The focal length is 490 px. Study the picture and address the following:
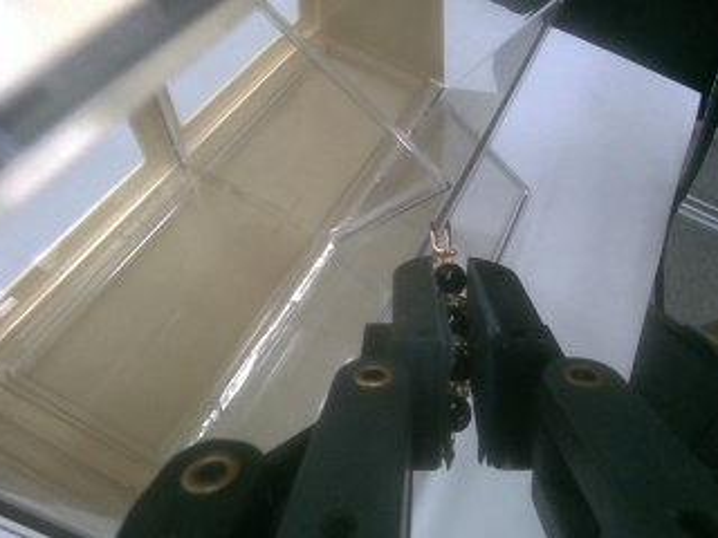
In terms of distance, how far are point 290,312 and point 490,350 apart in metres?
0.152

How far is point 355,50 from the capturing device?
0.293m

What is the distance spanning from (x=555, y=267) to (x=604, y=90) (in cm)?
24.3

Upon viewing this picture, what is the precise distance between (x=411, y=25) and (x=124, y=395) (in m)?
0.230

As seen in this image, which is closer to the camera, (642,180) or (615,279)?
(615,279)

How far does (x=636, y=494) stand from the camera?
4.6 cm

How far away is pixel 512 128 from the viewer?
461mm

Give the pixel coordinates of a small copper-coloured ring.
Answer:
(440, 245)

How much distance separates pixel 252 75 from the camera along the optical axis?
268mm

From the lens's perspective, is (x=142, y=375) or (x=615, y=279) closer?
(x=142, y=375)

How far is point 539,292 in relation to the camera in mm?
376

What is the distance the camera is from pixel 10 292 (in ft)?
0.663

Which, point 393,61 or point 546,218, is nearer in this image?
point 393,61

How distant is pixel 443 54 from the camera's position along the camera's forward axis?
27.2 cm

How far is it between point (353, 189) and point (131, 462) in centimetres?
15.1

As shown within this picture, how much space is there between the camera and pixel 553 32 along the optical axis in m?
0.539

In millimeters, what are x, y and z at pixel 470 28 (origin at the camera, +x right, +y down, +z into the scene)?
(124, -269, 532)

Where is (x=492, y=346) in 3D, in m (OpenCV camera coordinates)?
(0.022, 0.013, 0.078)
